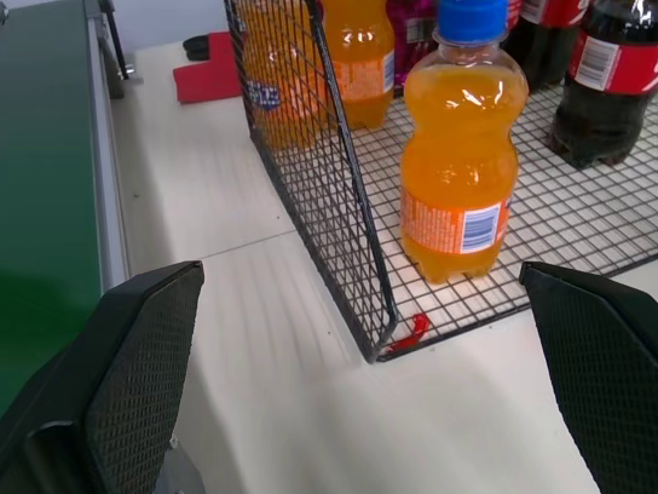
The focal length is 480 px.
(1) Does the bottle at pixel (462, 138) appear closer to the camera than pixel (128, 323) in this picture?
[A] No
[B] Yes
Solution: A
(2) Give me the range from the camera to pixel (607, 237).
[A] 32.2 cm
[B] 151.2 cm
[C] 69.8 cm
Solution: A
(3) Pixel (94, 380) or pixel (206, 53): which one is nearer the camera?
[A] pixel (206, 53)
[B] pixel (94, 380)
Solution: B
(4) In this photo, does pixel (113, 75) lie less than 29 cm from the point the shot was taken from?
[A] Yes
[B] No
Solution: B
